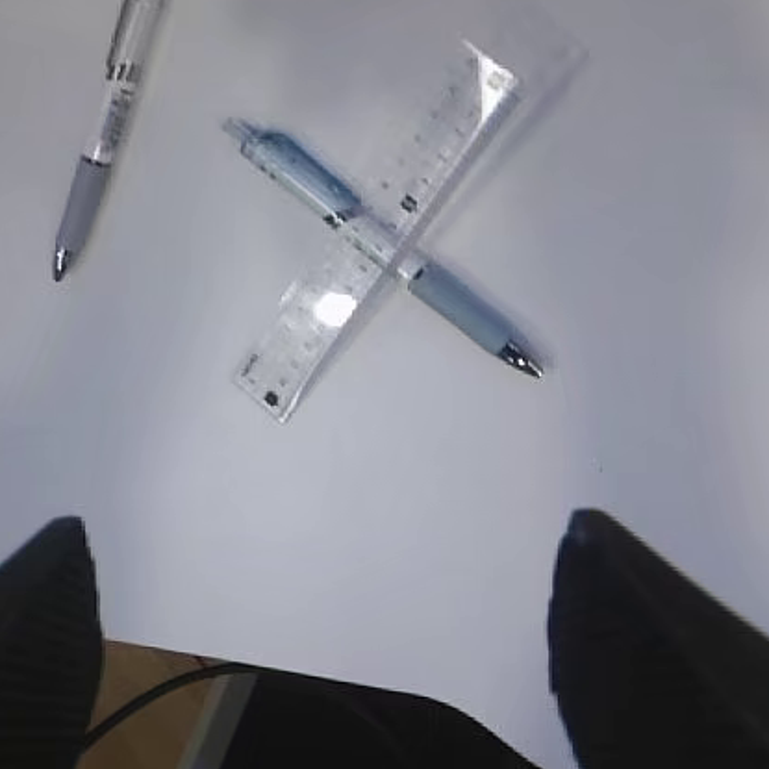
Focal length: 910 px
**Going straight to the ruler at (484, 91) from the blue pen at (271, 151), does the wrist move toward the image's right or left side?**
right

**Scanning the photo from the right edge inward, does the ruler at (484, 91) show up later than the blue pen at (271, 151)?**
no

